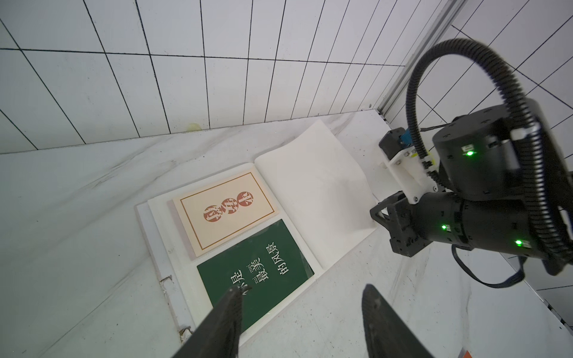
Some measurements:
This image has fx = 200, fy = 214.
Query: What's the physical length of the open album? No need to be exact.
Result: around 39 centimeters
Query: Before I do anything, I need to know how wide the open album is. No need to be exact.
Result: About 23 centimeters, judging by the image.
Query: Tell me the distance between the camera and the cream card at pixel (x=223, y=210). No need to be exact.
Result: Somewhere near 33 centimeters.
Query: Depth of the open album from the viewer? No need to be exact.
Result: Depth: 41 centimeters.
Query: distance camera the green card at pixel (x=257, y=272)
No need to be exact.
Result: It's roughly 30 centimeters from the lens.
